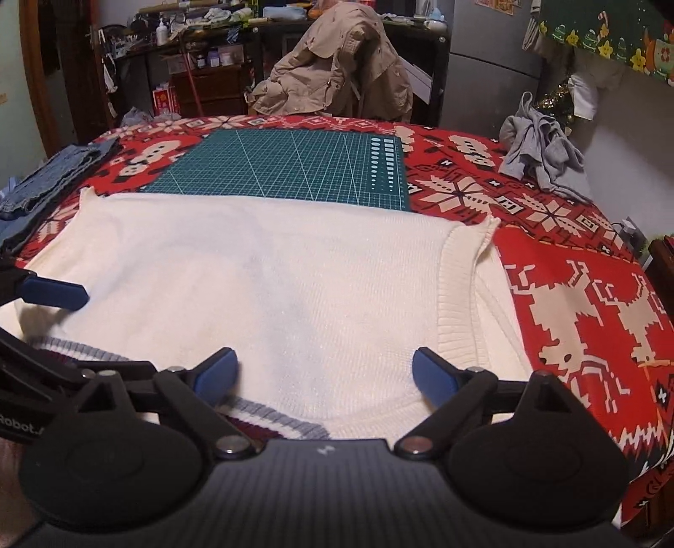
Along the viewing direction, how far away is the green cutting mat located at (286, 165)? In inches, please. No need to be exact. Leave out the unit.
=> 14
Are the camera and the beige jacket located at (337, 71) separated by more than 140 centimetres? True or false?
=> False.
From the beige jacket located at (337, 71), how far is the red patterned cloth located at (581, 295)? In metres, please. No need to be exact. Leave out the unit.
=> 0.99
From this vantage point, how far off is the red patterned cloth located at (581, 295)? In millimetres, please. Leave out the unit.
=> 206
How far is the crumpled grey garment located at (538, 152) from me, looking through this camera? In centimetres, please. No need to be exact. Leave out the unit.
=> 34
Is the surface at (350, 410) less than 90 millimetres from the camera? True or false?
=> False.
